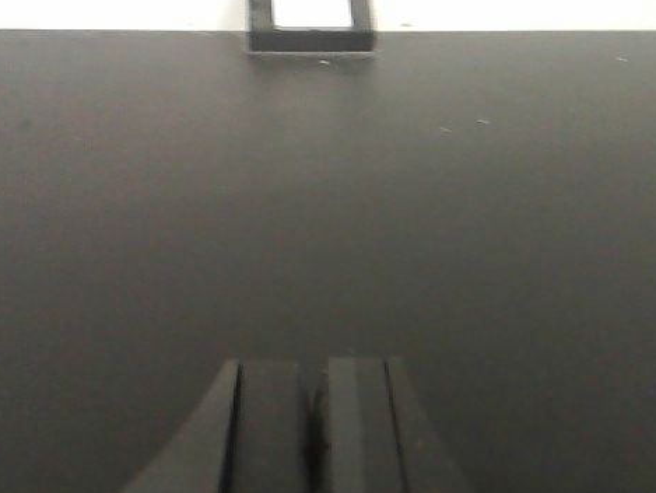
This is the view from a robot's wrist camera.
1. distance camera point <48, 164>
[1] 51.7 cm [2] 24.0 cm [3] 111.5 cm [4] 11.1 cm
1
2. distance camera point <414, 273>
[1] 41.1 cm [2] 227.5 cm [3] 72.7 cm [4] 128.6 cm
1
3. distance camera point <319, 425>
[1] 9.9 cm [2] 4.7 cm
1
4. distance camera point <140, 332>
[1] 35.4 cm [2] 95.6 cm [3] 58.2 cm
1
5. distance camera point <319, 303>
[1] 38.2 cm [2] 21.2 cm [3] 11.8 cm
1
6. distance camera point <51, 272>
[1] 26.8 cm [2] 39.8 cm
2
